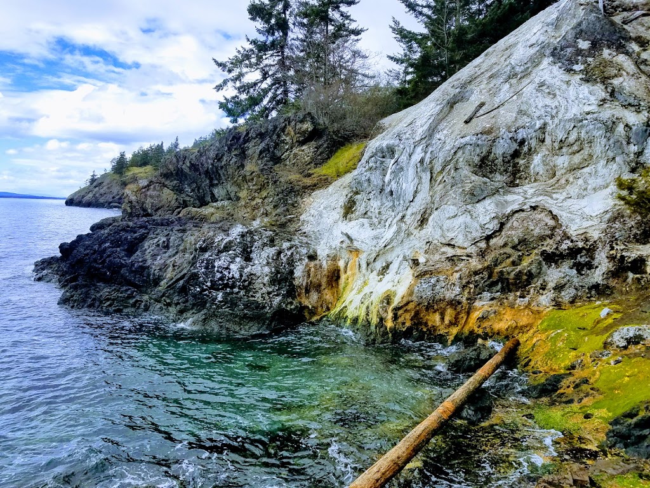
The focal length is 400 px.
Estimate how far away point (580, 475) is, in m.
5.457
